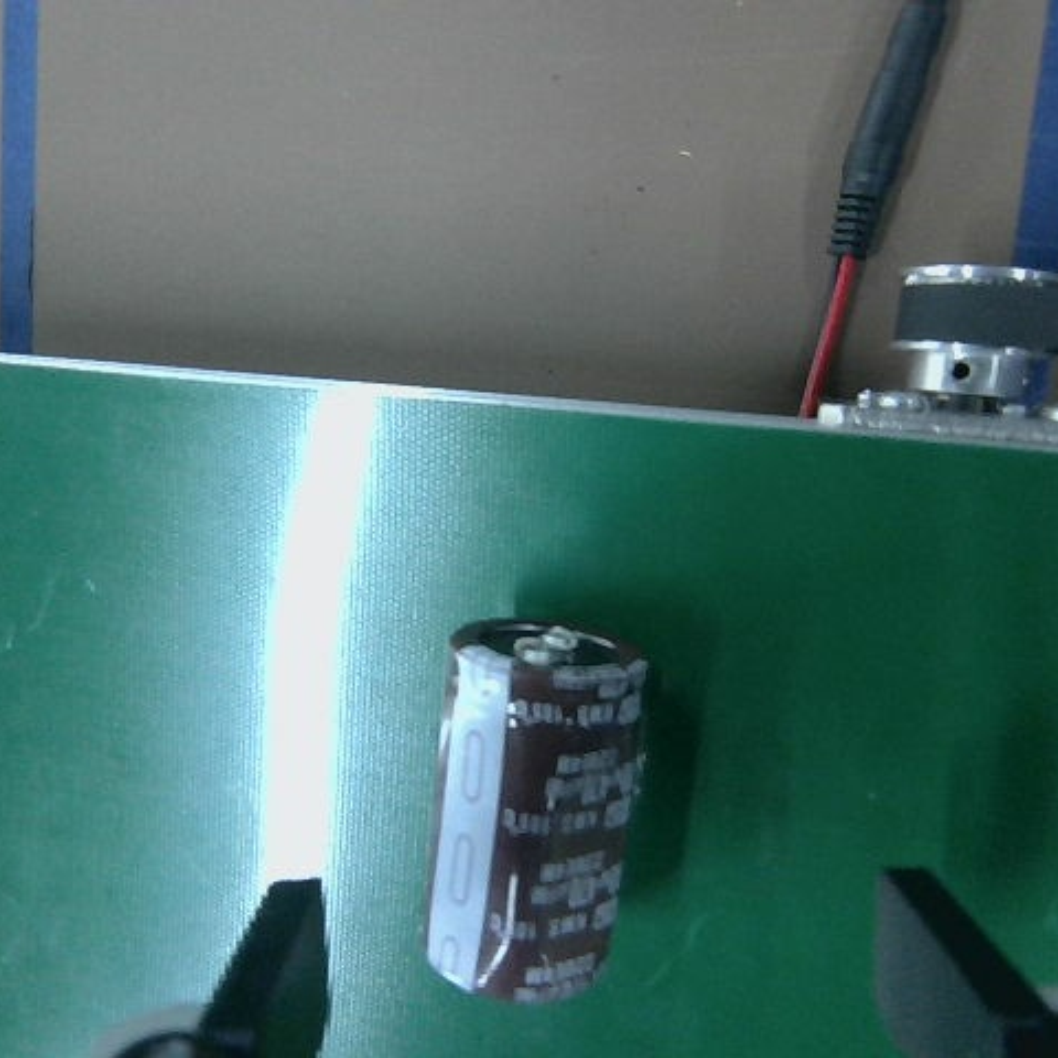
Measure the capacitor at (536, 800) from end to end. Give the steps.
Actual size ≈ 5.5 cm
Opposite edges: (515, 999), (555, 624)
Size in pixels = √((555 − 515)² + (999 − 624)²) = 377 px
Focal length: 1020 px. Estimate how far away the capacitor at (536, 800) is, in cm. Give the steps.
Depth = focal length × actual size ÷ size in pixels = 1020 × 5.5 ÷ 377 = 14.9 cm
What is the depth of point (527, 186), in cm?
22.9
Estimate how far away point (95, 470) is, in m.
0.190
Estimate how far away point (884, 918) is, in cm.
13.6
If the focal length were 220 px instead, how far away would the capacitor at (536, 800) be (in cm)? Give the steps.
Depth = focal length × actual size ÷ size in pixels = 220 × 5.5 ÷ 377 = 3.2 cm
